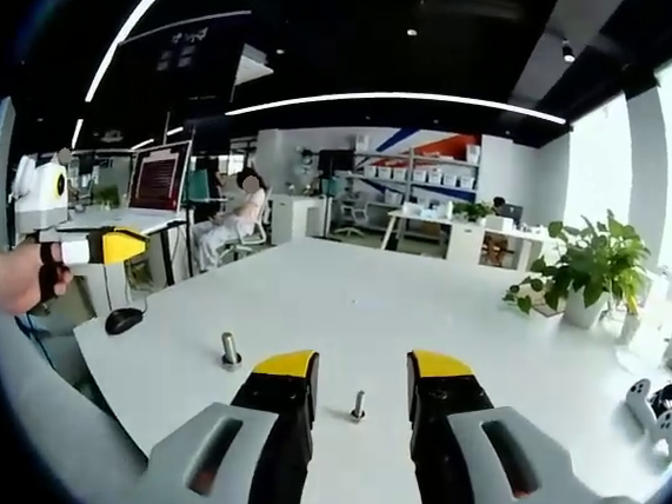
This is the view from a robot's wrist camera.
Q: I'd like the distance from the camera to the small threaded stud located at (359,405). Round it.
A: roughly 27 centimeters
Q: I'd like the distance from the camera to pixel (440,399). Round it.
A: roughly 7 centimeters
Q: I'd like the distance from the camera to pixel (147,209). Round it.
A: roughly 66 centimeters
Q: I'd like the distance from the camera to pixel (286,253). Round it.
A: roughly 99 centimeters
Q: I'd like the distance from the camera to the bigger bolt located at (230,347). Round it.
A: roughly 34 centimeters
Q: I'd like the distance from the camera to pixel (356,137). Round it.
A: roughly 521 centimeters
